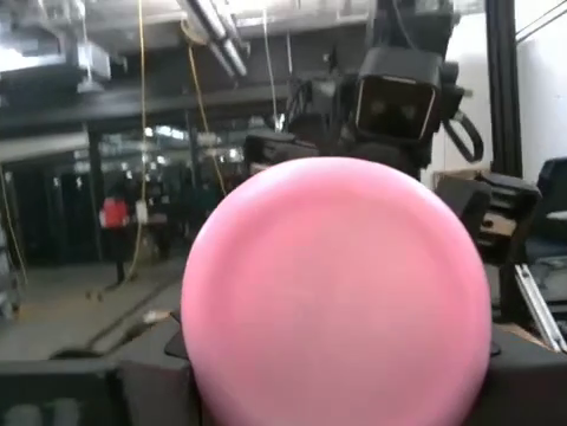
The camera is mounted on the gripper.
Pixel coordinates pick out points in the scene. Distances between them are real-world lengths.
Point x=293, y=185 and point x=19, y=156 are 194.5 inches apart.
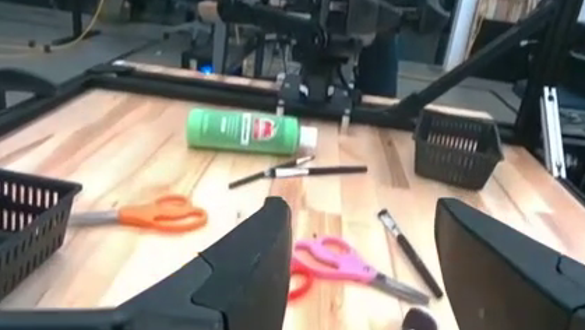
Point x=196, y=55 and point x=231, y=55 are 16.7 inches apart.
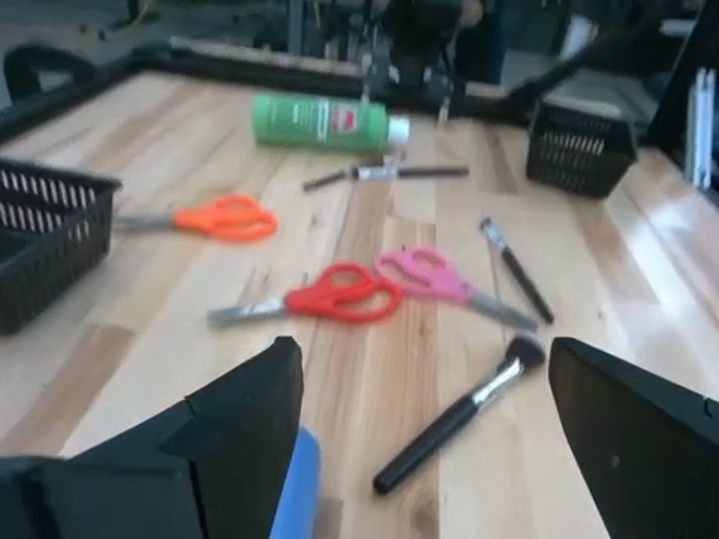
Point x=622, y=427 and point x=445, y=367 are 8.4 inches apart.
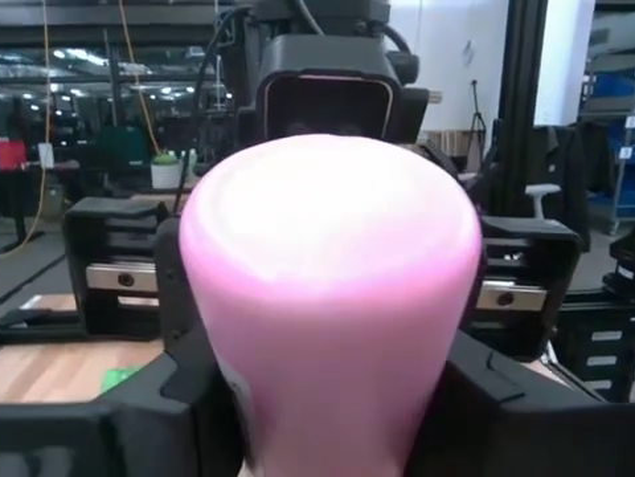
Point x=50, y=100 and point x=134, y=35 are 34.7 inches apart.
